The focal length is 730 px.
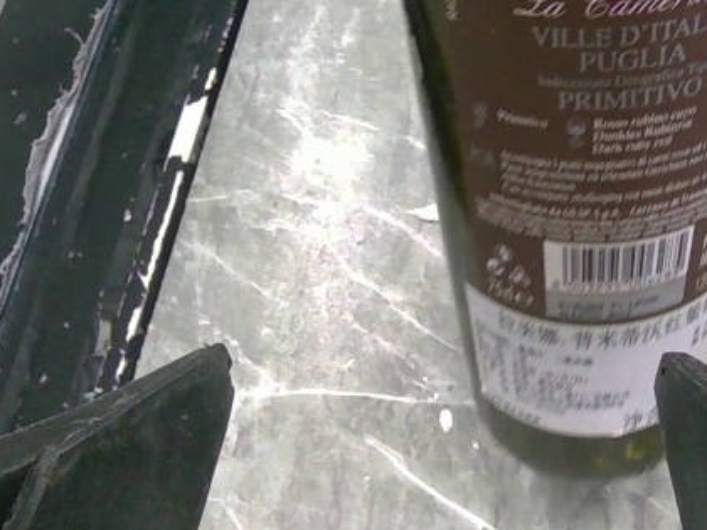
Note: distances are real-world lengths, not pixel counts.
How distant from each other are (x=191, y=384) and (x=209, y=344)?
187 millimetres

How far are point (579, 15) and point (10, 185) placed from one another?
313 mm

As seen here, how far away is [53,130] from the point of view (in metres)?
0.365

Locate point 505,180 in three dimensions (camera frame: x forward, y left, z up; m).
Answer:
(0.140, -0.030, 0.016)

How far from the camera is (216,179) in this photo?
0.343 meters

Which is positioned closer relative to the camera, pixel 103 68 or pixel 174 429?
pixel 174 429

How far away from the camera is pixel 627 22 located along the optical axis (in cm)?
11.0

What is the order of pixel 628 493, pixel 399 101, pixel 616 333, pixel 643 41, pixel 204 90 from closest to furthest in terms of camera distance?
pixel 643 41 < pixel 616 333 < pixel 628 493 < pixel 399 101 < pixel 204 90

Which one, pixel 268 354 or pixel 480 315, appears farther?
pixel 268 354

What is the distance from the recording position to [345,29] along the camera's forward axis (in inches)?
13.82

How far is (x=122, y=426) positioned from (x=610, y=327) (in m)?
0.102

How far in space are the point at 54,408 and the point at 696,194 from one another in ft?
0.921

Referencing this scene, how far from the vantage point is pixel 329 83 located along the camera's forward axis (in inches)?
13.55

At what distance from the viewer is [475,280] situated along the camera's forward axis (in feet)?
0.549

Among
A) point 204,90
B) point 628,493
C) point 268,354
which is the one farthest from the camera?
point 204,90

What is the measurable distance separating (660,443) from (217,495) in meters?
0.180

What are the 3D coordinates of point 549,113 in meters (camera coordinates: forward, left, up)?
(0.125, -0.035, 0.027)

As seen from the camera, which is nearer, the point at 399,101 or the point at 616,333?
the point at 616,333

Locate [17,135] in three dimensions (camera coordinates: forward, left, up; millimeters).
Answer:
(369, 154, 60)

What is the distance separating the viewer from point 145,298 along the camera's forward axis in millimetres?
333

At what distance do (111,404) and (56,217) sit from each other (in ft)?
0.848

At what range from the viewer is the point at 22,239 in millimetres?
351

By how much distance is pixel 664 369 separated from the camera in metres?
0.137
